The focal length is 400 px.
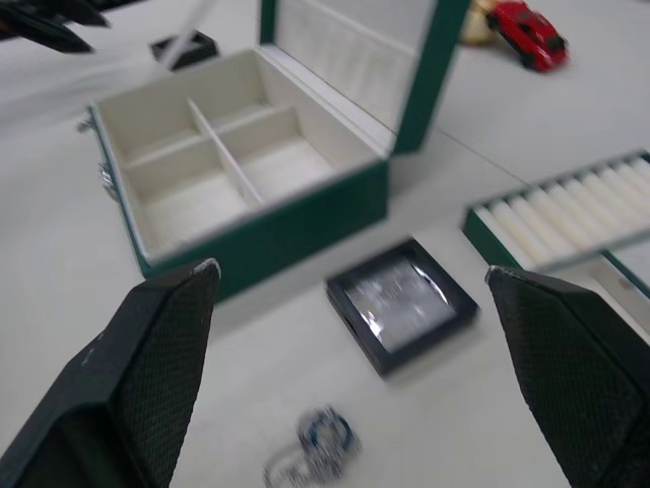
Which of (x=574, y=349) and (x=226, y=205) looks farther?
(x=226, y=205)

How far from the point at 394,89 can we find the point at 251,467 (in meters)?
0.24

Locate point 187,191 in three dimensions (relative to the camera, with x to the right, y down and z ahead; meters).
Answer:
(-0.117, -0.043, 0.337)

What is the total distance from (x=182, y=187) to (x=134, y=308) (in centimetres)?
29.3

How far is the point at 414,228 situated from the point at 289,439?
166mm

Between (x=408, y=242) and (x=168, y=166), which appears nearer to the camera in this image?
(x=408, y=242)

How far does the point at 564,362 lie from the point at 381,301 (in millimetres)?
177

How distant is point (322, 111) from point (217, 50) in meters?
0.26

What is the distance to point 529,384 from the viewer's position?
0.08m

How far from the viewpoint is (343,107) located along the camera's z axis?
303 millimetres

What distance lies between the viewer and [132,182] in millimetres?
325

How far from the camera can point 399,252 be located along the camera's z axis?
262 millimetres

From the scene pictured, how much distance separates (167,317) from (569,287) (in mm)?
77

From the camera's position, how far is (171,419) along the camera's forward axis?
0.07 metres

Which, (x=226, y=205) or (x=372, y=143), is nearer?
(x=372, y=143)

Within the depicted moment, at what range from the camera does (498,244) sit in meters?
0.25

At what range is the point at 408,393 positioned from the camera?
216mm

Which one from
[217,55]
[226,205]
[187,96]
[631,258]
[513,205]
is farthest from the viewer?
[217,55]

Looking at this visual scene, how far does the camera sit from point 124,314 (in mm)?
68

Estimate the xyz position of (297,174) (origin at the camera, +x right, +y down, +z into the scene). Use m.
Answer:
(-0.024, -0.058, 0.338)

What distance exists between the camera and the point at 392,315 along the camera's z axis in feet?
0.79

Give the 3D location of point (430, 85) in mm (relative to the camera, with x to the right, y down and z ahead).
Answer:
(63, -94, 237)

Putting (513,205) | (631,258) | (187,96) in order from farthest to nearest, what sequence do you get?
(187,96), (513,205), (631,258)
